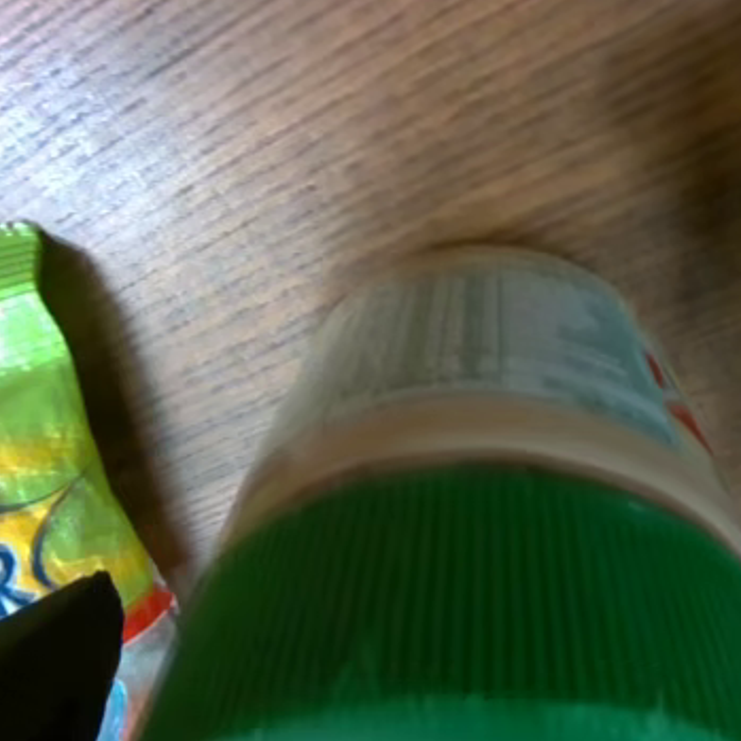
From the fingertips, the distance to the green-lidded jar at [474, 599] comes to 4.2 centimetres.
